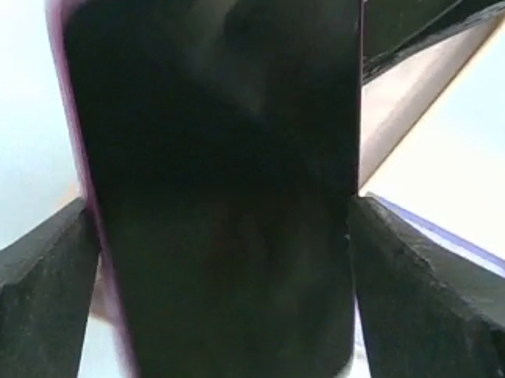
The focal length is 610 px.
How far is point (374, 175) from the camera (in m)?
0.188
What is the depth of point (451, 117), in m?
0.324
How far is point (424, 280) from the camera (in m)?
0.094
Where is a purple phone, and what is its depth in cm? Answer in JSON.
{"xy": [205, 49], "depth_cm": 12.5}
